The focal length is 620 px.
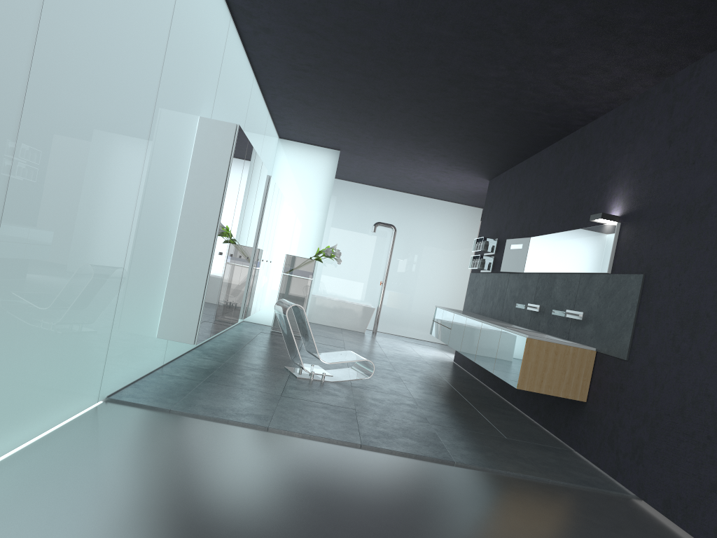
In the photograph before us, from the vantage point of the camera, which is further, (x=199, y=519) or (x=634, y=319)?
(x=634, y=319)

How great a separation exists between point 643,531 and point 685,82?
391 cm

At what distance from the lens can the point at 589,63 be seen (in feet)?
19.7

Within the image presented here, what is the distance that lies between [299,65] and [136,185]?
12.5 feet

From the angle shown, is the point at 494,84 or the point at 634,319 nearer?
the point at 634,319

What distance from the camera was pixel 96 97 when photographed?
3.68 metres

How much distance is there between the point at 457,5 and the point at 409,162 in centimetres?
718

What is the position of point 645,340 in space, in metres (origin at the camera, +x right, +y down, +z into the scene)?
(2.52, 0.50, 5.44)

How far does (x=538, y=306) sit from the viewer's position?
827 centimetres

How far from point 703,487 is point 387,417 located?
113 inches

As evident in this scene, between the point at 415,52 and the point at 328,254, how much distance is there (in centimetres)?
548

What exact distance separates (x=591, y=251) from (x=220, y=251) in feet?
13.2

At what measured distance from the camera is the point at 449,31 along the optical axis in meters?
5.89

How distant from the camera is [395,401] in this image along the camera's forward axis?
7.17 meters

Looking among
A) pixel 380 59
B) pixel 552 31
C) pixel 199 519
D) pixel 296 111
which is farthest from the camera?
pixel 296 111

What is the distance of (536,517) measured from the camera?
13.6 feet

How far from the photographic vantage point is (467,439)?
5970 millimetres

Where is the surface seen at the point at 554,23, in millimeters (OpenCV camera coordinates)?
(1678, -2221, 5324)

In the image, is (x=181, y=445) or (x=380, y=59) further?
(x=380, y=59)

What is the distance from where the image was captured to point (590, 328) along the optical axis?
6556mm

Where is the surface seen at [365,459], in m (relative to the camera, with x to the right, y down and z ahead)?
(0.05, 1.34, 4.72)

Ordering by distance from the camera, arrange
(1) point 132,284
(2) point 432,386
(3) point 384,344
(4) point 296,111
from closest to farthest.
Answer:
(1) point 132,284 < (2) point 432,386 < (4) point 296,111 < (3) point 384,344

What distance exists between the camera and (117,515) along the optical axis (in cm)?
298
